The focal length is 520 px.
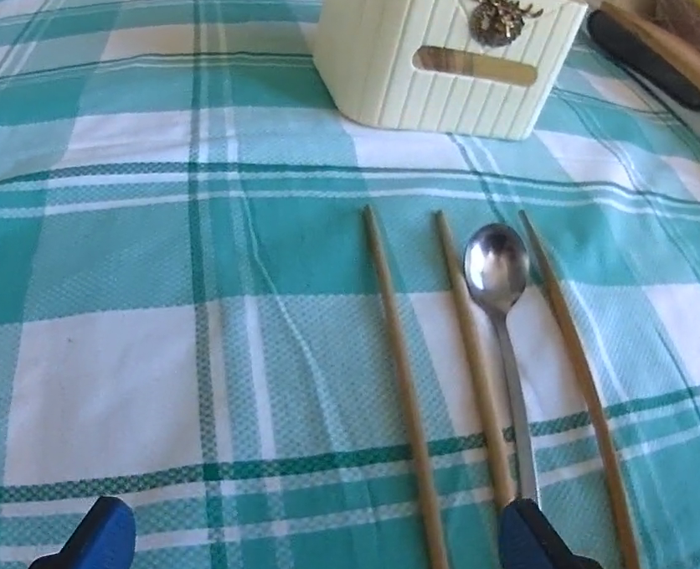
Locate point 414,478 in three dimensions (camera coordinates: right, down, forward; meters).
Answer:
(0.025, 0.071, 0.182)

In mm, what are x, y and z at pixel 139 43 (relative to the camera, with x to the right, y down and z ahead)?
(-173, -213, 384)

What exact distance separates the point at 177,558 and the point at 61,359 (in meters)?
0.094

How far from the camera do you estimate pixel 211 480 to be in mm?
164

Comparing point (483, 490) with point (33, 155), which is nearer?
point (483, 490)

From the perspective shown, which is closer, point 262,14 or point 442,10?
point 442,10

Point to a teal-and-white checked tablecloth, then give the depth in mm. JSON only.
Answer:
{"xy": [50, 281], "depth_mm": 207}

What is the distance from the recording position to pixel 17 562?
0.127 m

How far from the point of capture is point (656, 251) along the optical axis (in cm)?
33.0

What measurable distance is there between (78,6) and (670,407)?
62.8 centimetres

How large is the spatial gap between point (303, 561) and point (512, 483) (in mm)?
88

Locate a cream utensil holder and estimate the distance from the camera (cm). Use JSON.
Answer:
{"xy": [444, 42], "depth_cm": 29.8}

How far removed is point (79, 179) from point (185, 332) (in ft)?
0.404

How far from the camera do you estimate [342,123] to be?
0.337 m

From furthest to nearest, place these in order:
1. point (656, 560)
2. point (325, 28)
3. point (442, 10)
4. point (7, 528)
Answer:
point (325, 28), point (442, 10), point (656, 560), point (7, 528)

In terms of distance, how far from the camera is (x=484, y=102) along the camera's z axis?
0.343m

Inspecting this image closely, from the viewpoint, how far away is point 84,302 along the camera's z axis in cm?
20.3

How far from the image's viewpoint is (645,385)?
9.42 inches

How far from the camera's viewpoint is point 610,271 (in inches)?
11.62
